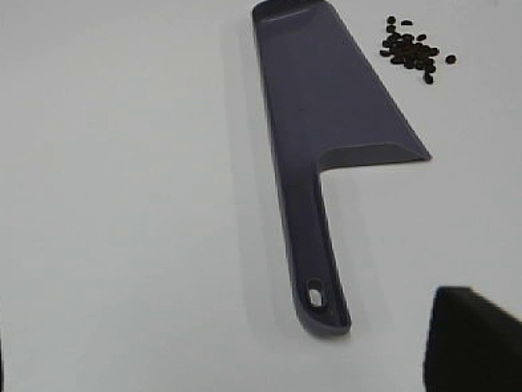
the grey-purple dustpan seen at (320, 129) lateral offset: Right by 89 mm
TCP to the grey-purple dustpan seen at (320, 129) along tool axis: 378 mm
